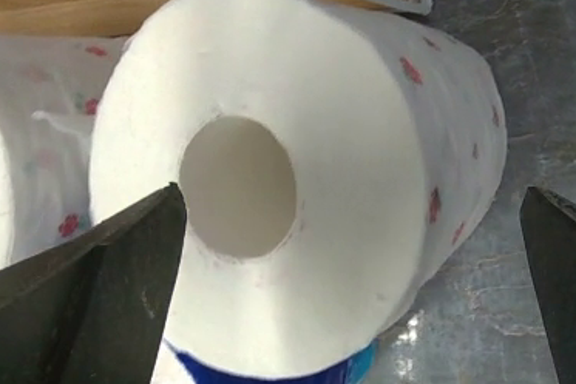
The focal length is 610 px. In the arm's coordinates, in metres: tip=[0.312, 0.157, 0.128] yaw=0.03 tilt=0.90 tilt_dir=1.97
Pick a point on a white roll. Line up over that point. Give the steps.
White roll: pixel (329, 138)
Spot straight below the gripper: (352, 203)
Error right in the picture ≈ -0.007 m
Error up in the picture ≈ 0.016 m
Picture right, in the arm's axes = (cos(yaw), sin(yaw)) = (cos(0.03), sin(0.03)) = (1.000, 0.030)
Picture up, in the arm's axes = (-sin(yaw), cos(yaw)) = (-0.030, 1.000)
Move = error right × picture right + error up × picture up = -0.007 × (1.000, 0.030) + 0.016 × (-0.030, 1.000) = (-0.007, 0.016) m
Goal = tip + move = (0.312, 0.157) + (-0.007, 0.016) = (0.305, 0.173) m
Length of the move = √((-0.007)² + 0.016²) = 0.017 m
Lined up before moving (within 0.02 m)? 0.017 < 0.02, so yes
